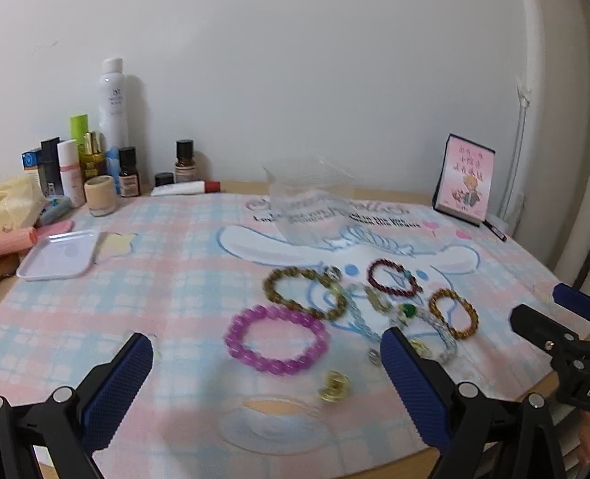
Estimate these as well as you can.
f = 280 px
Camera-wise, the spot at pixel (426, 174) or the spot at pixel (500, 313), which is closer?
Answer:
the spot at pixel (500, 313)
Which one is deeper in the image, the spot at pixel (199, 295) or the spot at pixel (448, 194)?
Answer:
the spot at pixel (448, 194)
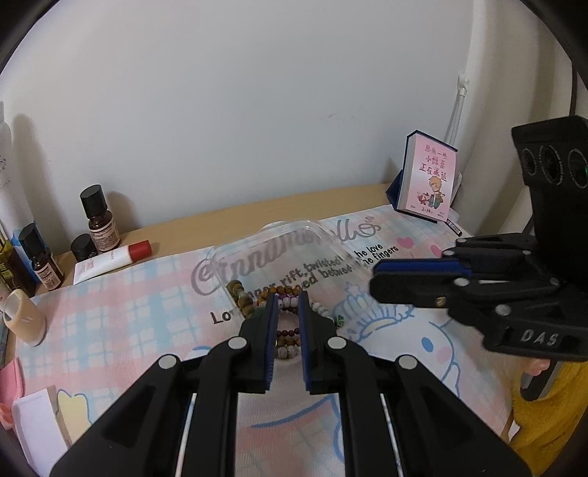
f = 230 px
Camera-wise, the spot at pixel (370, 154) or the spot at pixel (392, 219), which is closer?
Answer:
the spot at pixel (392, 219)
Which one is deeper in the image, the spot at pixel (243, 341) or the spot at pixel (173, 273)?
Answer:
the spot at pixel (173, 273)
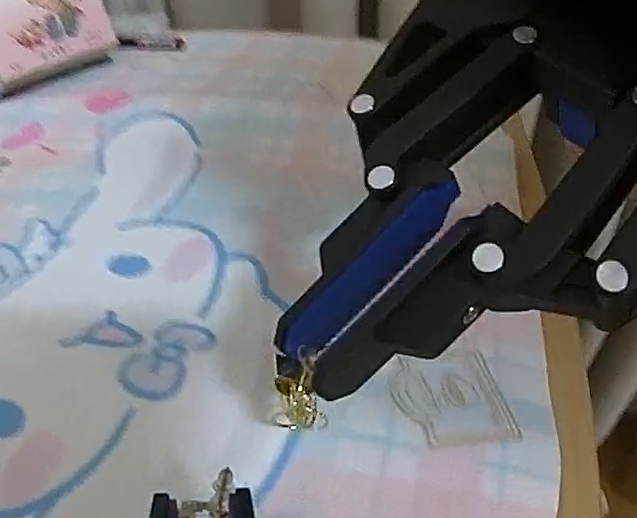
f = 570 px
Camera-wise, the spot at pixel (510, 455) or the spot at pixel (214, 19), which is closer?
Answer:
the spot at pixel (510, 455)
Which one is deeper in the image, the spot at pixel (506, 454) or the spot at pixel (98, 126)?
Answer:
the spot at pixel (98, 126)
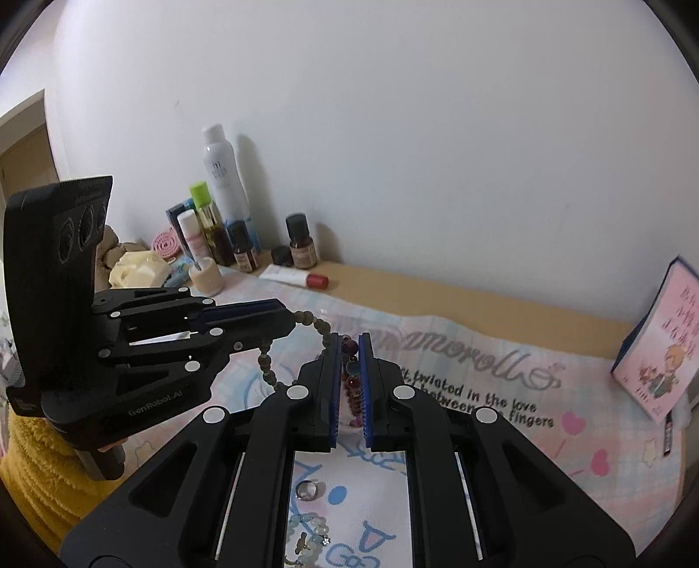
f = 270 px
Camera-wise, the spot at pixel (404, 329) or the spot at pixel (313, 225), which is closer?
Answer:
the spot at pixel (404, 329)
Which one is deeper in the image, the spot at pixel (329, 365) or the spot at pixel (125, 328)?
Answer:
the spot at pixel (125, 328)
